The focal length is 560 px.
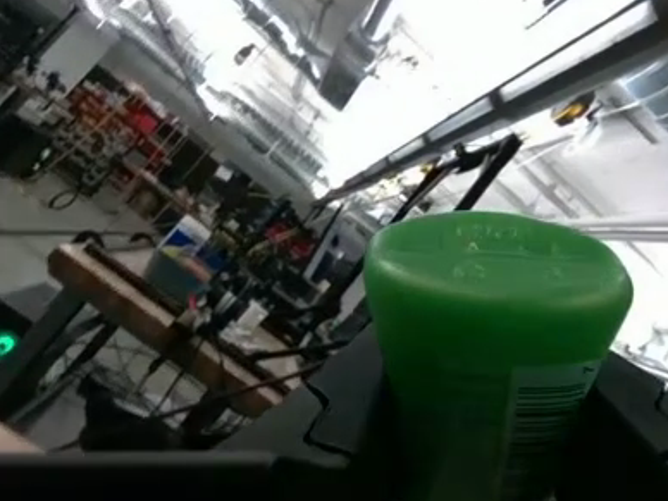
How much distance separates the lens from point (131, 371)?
2441mm

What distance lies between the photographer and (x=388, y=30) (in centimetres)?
346.7

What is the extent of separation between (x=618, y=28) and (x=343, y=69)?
109.90 inches

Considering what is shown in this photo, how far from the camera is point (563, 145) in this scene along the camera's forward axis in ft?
11.042

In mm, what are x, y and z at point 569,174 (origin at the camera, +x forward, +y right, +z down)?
(3576, 1576, -508)

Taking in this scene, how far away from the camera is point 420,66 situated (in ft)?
11.575

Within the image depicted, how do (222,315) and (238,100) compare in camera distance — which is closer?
(222,315)

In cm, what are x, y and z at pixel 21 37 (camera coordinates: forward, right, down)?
(480.7, -247.0, -170.8)

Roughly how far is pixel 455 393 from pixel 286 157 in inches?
197.20

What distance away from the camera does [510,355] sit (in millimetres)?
69

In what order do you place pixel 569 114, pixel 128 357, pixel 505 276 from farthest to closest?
pixel 569 114
pixel 128 357
pixel 505 276

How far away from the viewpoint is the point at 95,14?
16.457ft

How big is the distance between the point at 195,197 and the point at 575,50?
12.782ft

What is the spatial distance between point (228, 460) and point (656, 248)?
12.382 feet

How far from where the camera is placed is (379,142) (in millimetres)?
4519

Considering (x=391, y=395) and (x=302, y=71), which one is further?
(x=302, y=71)

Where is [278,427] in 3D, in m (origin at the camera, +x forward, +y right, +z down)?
(0.065, -0.006, 0.020)

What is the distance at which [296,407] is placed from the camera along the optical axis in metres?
0.069

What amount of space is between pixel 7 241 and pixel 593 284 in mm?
4341

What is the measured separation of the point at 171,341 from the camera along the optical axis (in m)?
1.386

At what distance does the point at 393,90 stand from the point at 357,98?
55.8 centimetres

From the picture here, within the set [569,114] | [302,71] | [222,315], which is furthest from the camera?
[302,71]

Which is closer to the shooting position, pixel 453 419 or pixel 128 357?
pixel 453 419
